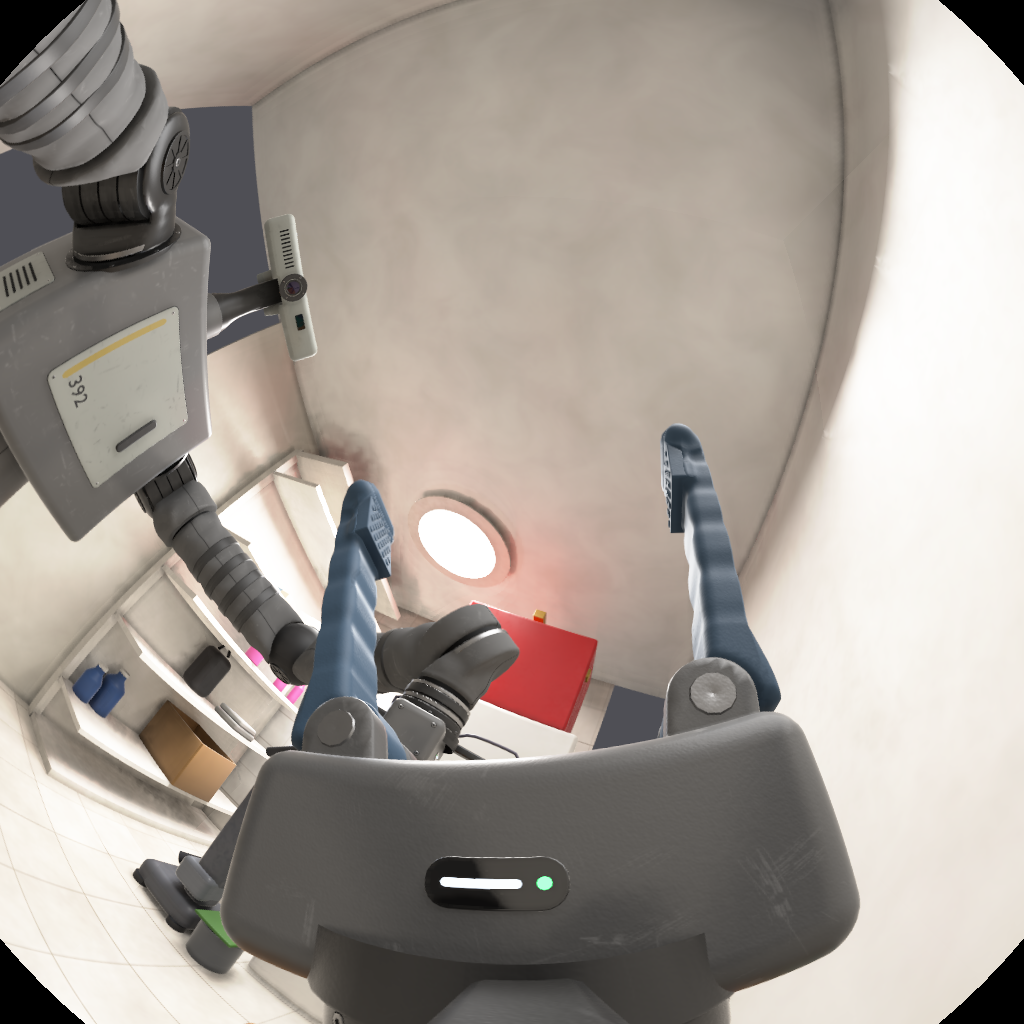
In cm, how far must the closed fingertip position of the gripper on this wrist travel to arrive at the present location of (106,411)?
45.0

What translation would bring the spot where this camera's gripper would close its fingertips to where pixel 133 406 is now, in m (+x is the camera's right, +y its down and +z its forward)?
(-0.426, -0.104, 0.119)

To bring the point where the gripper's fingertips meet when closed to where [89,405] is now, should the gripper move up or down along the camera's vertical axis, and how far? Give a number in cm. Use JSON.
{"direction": "up", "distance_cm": 9.4}

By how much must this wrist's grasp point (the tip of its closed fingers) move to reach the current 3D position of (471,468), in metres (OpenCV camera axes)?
(-0.224, -0.223, 1.994)

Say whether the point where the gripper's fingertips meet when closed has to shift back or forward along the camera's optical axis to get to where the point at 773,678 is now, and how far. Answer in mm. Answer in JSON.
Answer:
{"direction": "back", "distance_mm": 113}

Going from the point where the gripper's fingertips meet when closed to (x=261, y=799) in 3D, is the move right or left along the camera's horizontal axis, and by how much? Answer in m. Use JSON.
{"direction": "left", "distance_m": 0.047}

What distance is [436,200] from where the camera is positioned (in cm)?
132.5

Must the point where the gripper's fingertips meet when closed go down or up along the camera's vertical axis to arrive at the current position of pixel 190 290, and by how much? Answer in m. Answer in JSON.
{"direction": "up", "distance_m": 0.217}

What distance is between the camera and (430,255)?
150.3 cm

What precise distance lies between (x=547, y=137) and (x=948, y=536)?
65.23 inches

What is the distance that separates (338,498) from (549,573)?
142.9 centimetres

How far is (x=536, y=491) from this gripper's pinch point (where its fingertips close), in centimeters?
190.6

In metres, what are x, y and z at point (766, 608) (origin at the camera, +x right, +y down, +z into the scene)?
(0.955, 0.362, 1.270)

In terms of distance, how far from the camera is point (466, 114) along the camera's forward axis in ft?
3.374

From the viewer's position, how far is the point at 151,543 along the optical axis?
1586mm

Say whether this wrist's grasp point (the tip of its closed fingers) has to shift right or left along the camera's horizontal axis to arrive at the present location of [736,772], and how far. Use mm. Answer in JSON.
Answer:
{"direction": "right", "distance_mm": 28}

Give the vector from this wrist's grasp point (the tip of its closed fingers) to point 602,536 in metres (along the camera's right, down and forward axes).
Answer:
(0.471, 0.142, 1.892)

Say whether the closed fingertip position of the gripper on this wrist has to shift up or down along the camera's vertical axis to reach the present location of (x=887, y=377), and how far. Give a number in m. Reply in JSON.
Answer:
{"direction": "up", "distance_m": 0.304}

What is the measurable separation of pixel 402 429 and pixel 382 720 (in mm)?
2272

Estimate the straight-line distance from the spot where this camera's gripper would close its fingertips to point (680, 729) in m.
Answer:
0.131
